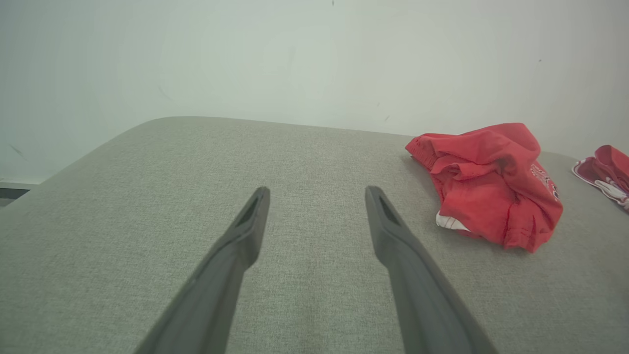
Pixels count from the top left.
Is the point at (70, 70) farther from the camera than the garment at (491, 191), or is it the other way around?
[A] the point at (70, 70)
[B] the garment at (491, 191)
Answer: A
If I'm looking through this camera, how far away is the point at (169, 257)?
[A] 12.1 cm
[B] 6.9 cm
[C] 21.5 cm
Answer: C
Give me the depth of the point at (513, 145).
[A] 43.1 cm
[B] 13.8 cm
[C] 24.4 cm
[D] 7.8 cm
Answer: C
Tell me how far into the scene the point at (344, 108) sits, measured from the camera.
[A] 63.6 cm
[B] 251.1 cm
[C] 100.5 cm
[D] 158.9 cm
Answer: A
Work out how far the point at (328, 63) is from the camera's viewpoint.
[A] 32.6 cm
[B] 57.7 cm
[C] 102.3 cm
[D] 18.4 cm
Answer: B
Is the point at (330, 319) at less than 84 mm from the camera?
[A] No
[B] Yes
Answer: A
